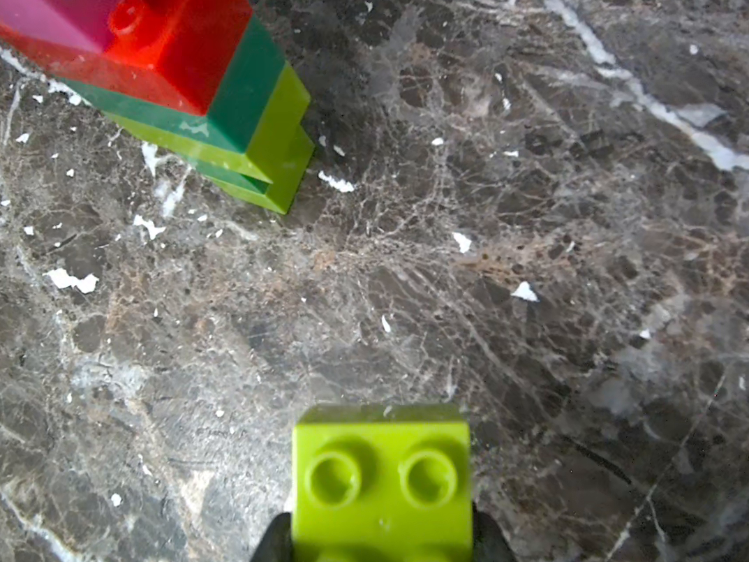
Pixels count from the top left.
[request] Before grasping the lime green brick at pixel x=383, y=485, what lateral and vertical alignment move is needed in cm? Round it.
[reply] 0 centimetres right and 2 centimetres up.
